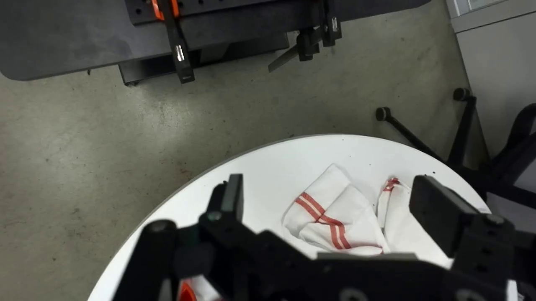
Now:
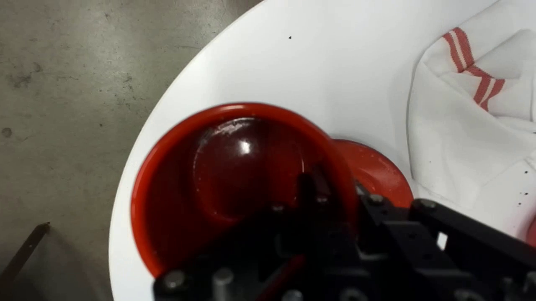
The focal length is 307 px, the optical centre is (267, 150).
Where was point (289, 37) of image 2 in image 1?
hidden
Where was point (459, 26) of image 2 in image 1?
[305, 191]
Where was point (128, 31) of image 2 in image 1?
[69, 169]
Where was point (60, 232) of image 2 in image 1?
out of view
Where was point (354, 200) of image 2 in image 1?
on the gripper
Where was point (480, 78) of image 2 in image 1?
[328, 226]
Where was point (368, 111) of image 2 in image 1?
hidden
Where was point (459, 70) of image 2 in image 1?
[315, 219]
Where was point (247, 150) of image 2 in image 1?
out of view
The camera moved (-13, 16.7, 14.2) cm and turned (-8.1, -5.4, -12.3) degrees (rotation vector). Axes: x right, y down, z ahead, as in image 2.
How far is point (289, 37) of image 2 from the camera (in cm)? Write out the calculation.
Match in image 1: hidden, so can't triangulate
Depth ≈ 37.3 cm
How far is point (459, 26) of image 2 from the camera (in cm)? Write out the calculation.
Match in image 1: (305, 191)
Lens distortion: small
Corrected for the turn = (305, 191) rotated by (8.1, 5.4, 12.3) degrees = (329, 158)
Shift in y = 158 − 26 = 132 px
Pixels from centre = 158 − 150 = 8 px
Depth = (focal length × move down − pixels from centre × move ahead) / shift = (307 × 16.7 − 8 × 14.2) / 132 = (5126.9 − 113.6) / 132 = 5013.3 / 132 = 38.0 cm
